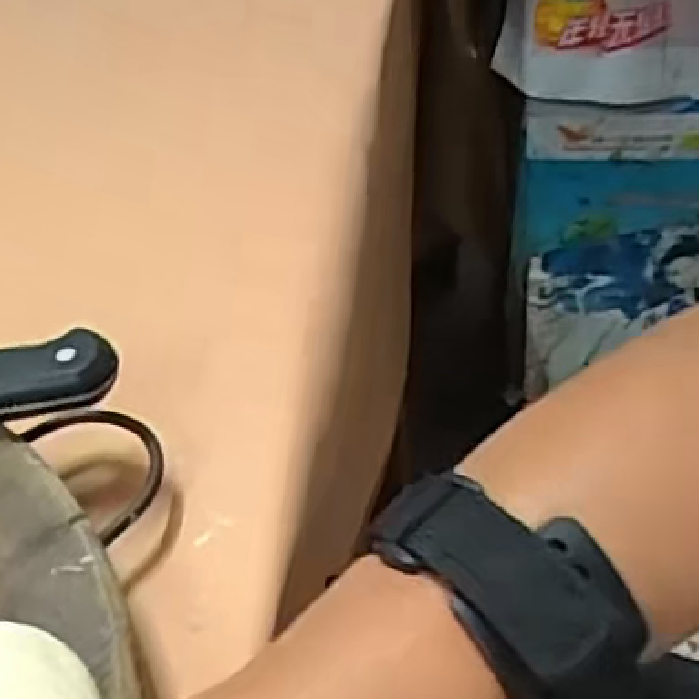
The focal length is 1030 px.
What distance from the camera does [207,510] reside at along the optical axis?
14.75 inches

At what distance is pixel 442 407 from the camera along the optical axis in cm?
110.8

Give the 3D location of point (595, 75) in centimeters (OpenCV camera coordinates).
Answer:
(20.8, -23.1, 85.5)

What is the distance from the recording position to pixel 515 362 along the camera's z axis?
1.104m

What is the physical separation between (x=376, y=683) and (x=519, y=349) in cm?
89.6

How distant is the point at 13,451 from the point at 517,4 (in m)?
0.672

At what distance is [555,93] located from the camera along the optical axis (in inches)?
34.63

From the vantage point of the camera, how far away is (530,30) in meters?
0.881

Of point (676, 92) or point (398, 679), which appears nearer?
point (398, 679)

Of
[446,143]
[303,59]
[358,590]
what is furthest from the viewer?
[446,143]

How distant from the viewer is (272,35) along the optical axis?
2.634ft

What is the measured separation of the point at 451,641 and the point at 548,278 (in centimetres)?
83.2

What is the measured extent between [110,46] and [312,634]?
688mm

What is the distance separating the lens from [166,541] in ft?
1.204

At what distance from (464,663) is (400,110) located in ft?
2.220

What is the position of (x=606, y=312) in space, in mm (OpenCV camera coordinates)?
(260, -38, 1046)

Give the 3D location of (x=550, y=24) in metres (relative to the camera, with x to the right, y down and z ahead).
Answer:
(0.168, -0.272, 0.843)

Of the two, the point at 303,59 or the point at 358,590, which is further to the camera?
the point at 303,59

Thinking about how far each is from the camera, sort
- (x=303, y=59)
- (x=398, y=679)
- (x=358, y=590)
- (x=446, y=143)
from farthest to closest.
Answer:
(x=446, y=143), (x=303, y=59), (x=358, y=590), (x=398, y=679)

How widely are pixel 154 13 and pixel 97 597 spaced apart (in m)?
0.610

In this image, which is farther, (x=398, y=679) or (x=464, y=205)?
(x=464, y=205)

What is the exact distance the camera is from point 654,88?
867mm

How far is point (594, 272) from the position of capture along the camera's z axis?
1.021 metres
